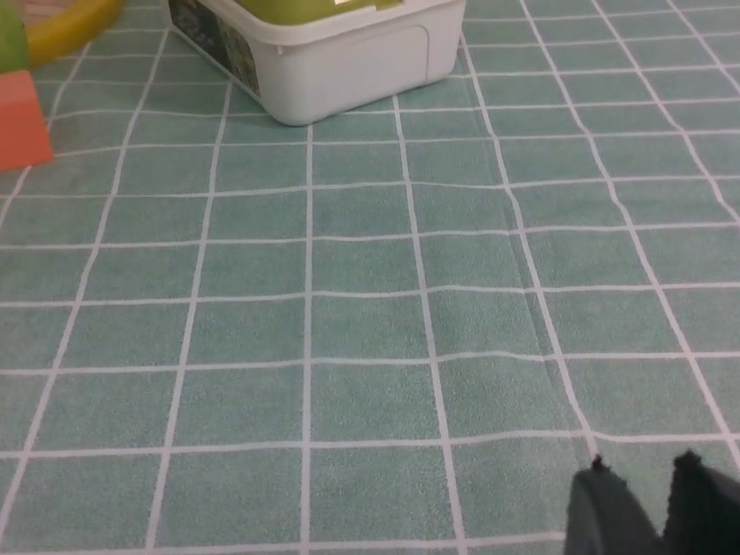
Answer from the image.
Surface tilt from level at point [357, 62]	79 deg
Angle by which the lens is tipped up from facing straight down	51 deg
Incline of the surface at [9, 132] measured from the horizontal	87 deg
